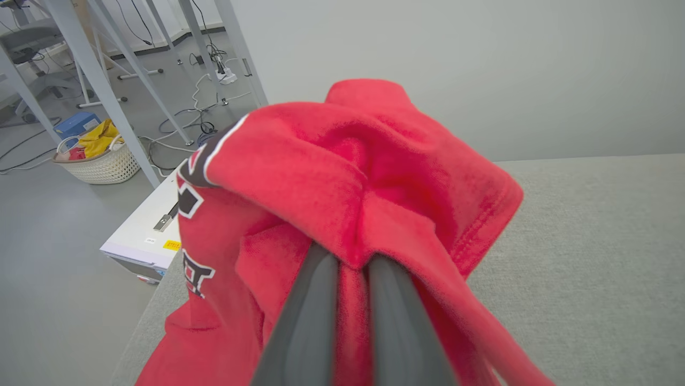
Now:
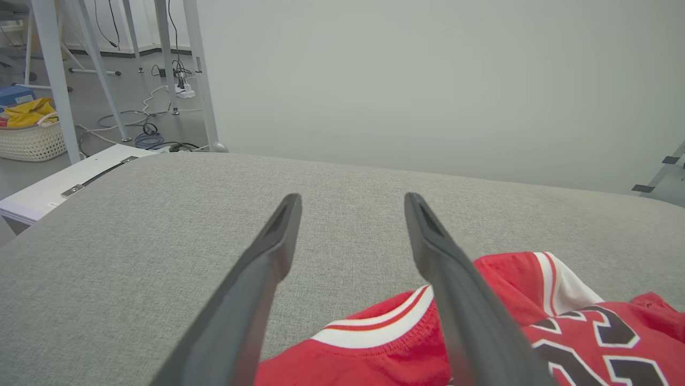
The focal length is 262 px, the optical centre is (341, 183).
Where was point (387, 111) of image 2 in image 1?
[486, 75]
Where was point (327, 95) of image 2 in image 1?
[405, 71]
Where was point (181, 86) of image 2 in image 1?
[221, 71]
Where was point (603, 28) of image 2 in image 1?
out of view
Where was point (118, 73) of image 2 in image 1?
[160, 70]
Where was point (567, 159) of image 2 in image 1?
out of view
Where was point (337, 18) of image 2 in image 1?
out of view
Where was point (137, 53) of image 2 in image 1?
[170, 44]
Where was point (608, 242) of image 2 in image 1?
out of view
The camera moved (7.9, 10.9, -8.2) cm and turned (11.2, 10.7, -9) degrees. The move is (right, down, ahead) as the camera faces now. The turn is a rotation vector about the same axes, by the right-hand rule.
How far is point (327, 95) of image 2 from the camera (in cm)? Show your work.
Same point in image 1: (405, 71)
Lens distortion: small
Corrected for the turn = (405, 71) rotated by (-11.2, -10.7, 9) degrees = (364, 136)
Parallax in y = 136 - 95 = 41 px
Pixels from centre = 136 - 183 = -47 px
Depth = (focal length * move down - pixels from centre * move ahead) / parallax = (262 * 10.9 - (-47) * (-8.2)) / 41 = (2855.8 - 385.4) / 41 = 2470.4 / 41 = 60.3 cm
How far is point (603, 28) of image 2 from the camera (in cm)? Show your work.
Same point in image 1: out of view, so can't triangulate
Depth by eye ≈ 48.0 cm
